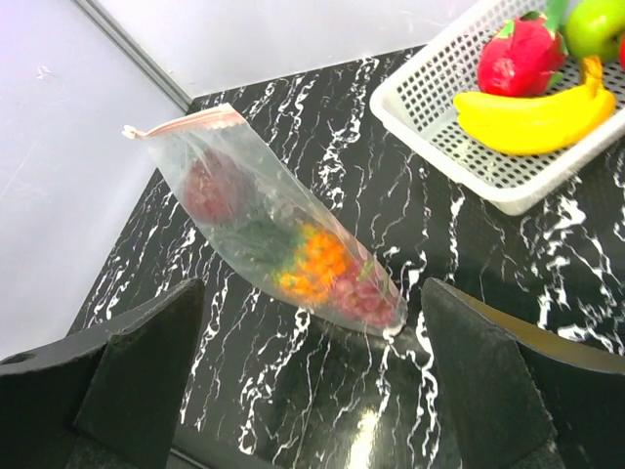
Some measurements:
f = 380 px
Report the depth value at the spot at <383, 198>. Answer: 558 mm.
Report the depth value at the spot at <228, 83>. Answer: 935 mm.
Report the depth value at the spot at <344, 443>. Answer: 422 mm.
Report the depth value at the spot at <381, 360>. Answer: 448 mm.
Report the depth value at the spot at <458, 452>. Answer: 368 mm.
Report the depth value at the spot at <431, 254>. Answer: 482 mm.
